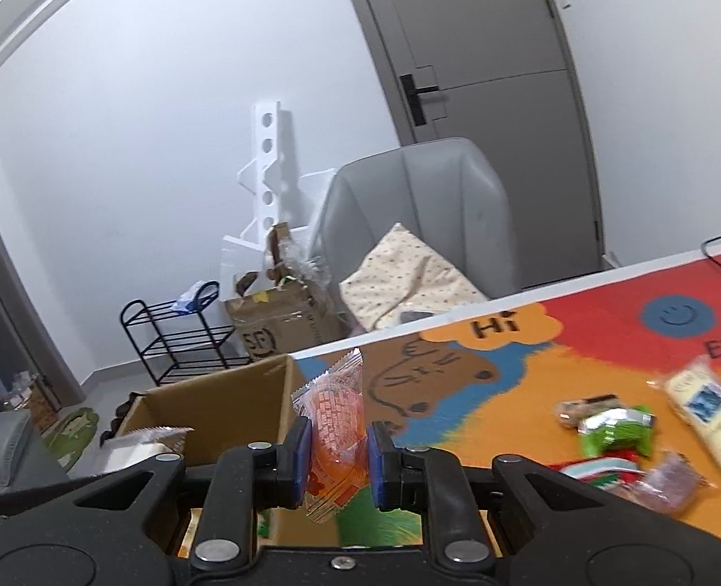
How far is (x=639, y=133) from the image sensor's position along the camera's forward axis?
1.233 m

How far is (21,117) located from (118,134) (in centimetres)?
81.7

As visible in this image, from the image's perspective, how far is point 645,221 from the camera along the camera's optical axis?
54.40 inches

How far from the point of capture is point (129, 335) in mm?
2118

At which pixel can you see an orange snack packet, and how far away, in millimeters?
(335, 435), 134 millimeters

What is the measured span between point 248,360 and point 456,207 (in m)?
1.517

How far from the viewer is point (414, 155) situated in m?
1.076

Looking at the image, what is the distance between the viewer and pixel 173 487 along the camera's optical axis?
0.076m

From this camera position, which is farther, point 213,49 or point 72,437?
point 72,437

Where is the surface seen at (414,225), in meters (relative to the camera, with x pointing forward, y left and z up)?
(1.091, -0.139, 0.176)

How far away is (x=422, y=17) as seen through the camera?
1573 millimetres

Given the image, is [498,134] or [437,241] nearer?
[437,241]

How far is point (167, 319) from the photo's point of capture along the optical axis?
89.71 inches

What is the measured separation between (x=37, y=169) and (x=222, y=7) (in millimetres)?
1460

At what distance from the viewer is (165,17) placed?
5.284 feet

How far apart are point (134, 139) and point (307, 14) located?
1056 millimetres

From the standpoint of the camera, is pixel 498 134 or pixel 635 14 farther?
pixel 498 134

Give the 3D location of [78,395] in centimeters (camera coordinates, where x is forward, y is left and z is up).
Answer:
(236.3, 190.0, -66.1)
